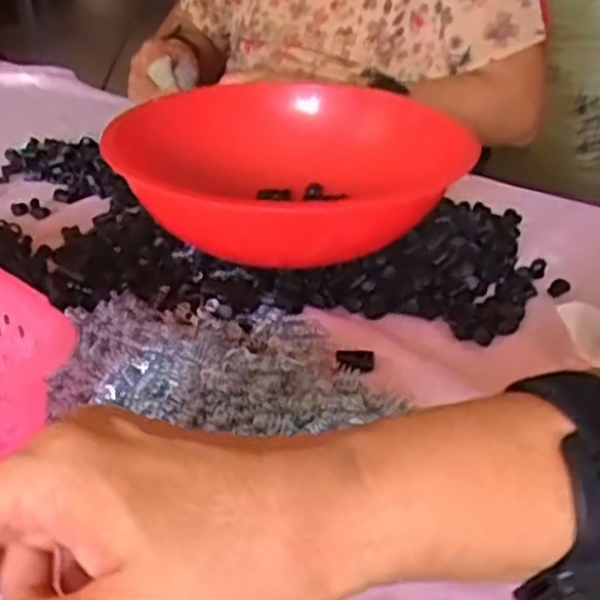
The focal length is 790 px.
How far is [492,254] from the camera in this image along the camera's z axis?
0.573 metres

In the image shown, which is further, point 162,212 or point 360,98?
point 360,98

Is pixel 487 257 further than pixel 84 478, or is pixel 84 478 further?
pixel 487 257

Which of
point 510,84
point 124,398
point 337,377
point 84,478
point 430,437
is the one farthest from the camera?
point 510,84

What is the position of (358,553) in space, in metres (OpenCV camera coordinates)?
(0.015, 0.065, 0.204)

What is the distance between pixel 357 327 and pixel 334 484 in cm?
30.1

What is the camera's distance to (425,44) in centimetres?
88.4

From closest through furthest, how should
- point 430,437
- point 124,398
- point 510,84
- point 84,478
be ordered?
1. point 84,478
2. point 430,437
3. point 124,398
4. point 510,84

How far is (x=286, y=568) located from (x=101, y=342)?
11.04 inches

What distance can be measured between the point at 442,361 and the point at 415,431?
259 mm

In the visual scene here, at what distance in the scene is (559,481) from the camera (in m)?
0.220

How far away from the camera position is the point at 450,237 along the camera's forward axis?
56.5 cm

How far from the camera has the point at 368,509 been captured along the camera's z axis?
0.675 ft

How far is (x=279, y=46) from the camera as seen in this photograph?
939 millimetres

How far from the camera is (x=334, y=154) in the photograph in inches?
23.59

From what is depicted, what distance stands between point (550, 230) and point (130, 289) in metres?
0.332

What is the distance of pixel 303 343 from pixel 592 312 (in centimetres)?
17.8

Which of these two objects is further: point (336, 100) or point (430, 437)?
point (336, 100)

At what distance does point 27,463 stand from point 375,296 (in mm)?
351

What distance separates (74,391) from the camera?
1.359ft

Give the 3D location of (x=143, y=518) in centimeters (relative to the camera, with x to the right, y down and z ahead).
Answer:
(-4.0, 5.6, 19.8)

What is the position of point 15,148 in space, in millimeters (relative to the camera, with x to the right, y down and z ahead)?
(-290, -155, 787)

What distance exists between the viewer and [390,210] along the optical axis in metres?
0.469
